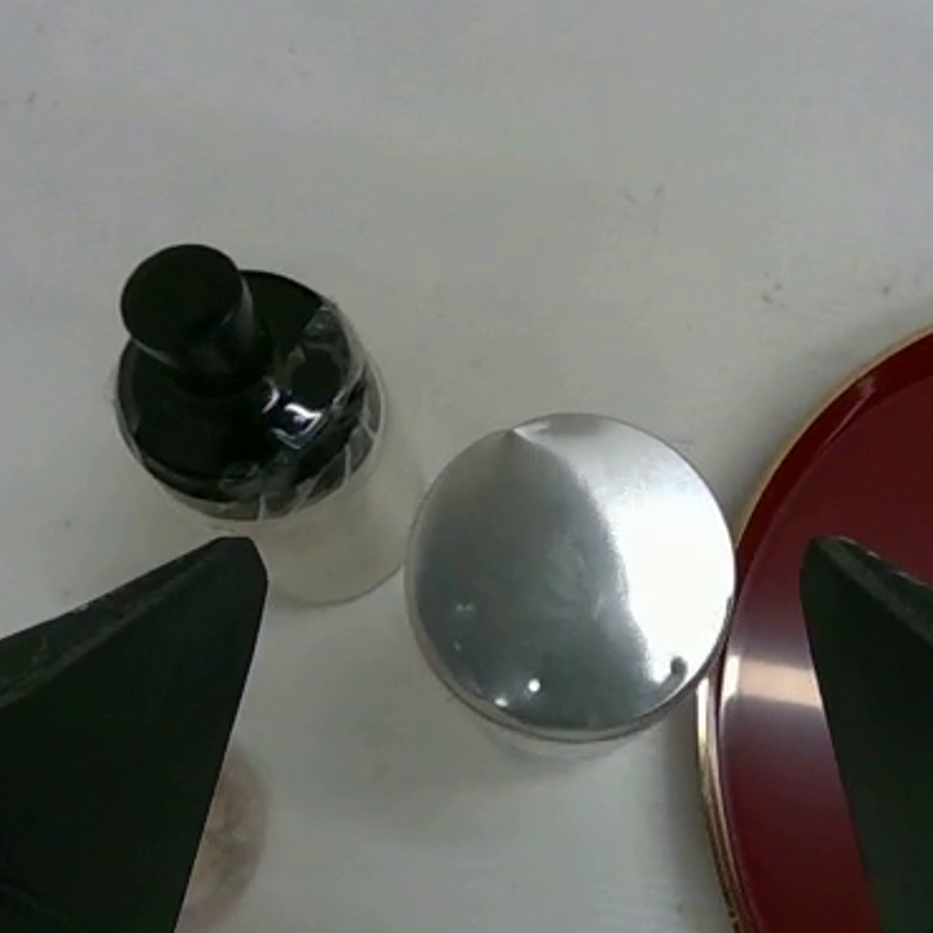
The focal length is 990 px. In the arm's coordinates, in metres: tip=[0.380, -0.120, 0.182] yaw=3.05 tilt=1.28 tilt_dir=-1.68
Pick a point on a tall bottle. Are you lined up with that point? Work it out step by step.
Tall bottle: pixel (255, 407)
Spot straight below the gripper: (524, 596)
Offset right in the image ≈ -0.059 m
Offset up in the image ≈ 0.051 m
Image right, in the arm's axes = (cos(yaw), sin(yaw)) = (cos(3.05), sin(3.05)) = (-0.996, 0.091)
Image up, in the arm's axes = (-sin(yaw), cos(yaw)) = (-0.091, -0.996)
Move = offset right × image right + offset up × image up = -0.059 × (-0.996, 0.091) + 0.051 × (-0.091, -0.996) = (0.054, -0.056) m
Goal = tip + move = (0.380, -0.120) + (0.054, -0.056) = (0.434, -0.176) m
Distance to move = √(0.054² + (-0.056)²) = 0.078 m
Lined up (within 0.02 m)? 0.078 ≥ 0.02, so no
